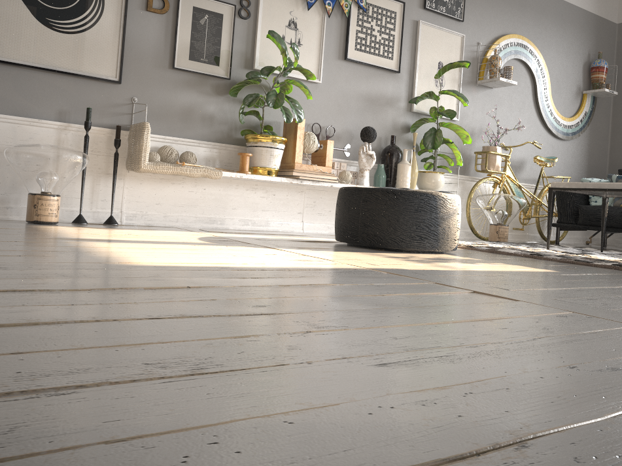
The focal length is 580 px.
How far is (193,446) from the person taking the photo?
0.52 meters

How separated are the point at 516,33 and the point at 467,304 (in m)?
5.04

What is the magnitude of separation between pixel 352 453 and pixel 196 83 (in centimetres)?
367

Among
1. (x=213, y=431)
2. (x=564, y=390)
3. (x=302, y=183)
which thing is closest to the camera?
(x=213, y=431)

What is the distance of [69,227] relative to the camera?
3.10 meters

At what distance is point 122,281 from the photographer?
1.40m

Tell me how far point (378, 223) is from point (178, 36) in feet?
6.20

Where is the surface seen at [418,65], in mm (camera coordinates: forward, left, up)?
(4966, -943, 1462)

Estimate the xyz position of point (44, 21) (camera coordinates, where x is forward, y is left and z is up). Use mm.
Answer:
(3337, 1559, 1237)

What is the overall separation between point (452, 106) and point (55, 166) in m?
3.52

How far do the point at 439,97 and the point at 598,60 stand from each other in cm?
264

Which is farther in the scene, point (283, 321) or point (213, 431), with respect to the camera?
point (283, 321)

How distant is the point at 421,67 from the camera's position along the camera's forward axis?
4985 millimetres

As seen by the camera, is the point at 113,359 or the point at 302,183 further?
the point at 302,183

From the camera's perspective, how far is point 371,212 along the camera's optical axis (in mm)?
3114

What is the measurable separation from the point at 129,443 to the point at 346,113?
4273 mm

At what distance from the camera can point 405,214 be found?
306 centimetres

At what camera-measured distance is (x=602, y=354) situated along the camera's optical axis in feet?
3.31

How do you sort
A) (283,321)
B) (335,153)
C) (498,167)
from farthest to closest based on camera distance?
(498,167) > (335,153) > (283,321)

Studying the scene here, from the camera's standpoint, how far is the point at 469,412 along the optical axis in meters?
0.66

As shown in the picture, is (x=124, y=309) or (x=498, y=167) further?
(x=498, y=167)

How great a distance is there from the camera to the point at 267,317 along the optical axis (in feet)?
3.67

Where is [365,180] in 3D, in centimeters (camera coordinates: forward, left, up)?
(452, -43, 41)
